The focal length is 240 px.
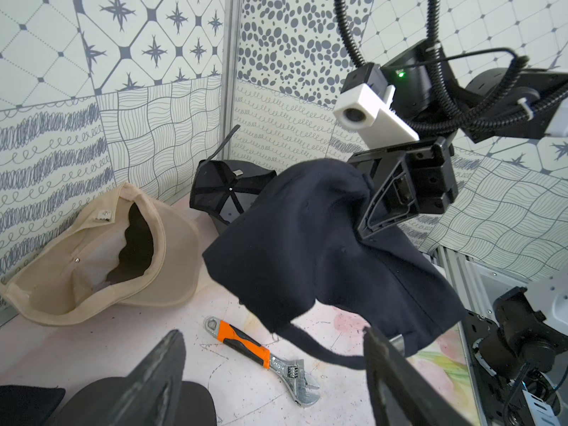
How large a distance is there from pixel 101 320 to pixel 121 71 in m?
0.395

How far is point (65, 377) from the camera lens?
0.311 meters

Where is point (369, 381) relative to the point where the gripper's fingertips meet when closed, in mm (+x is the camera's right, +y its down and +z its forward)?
(37, 13, -1)

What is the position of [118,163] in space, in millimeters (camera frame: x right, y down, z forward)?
(-332, -94, 462)

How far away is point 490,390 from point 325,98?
0.650 metres

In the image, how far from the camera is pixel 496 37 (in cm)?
47.4

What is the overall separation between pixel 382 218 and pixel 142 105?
19.35 inches

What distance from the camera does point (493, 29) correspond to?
47.1 cm

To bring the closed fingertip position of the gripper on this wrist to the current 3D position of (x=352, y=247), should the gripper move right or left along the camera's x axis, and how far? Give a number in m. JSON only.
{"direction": "right", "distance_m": 0.064}

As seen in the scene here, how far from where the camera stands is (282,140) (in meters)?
0.745

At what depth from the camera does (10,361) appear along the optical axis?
0.308m

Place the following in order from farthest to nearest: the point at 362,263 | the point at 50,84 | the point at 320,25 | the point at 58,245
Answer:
1. the point at 320,25
2. the point at 58,245
3. the point at 50,84
4. the point at 362,263

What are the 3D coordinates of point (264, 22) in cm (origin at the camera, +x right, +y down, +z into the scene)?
(-5.2, -46.1, 60.5)

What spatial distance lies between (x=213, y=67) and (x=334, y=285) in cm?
65.8

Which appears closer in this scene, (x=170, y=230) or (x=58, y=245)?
(x=58, y=245)

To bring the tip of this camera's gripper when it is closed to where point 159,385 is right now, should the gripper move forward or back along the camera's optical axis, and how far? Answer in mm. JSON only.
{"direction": "back", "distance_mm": 20}

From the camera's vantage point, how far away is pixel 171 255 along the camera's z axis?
1.450 feet

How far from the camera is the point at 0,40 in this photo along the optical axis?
0.852ft

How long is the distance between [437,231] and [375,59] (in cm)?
47.4

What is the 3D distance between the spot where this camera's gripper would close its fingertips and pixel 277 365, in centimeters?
32.7

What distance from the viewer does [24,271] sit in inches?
11.66

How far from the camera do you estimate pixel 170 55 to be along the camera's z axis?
1.605ft

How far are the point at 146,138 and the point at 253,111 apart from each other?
1.110ft

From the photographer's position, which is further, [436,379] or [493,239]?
[493,239]

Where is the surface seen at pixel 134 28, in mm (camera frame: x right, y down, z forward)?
(-263, -303, 400)

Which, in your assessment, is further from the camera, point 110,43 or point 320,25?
point 320,25

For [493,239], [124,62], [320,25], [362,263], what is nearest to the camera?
[362,263]
